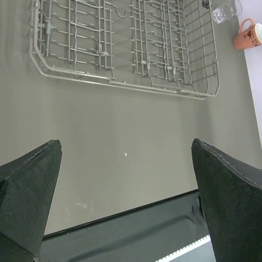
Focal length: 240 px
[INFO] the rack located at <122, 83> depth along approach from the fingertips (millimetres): 261
